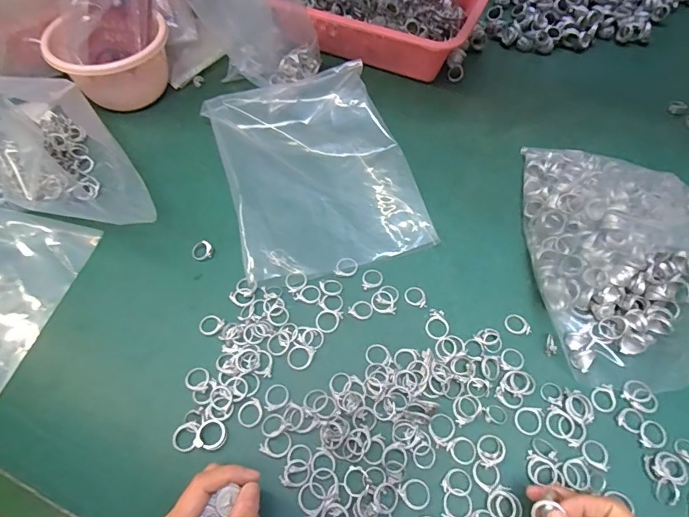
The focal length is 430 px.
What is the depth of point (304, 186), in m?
0.467
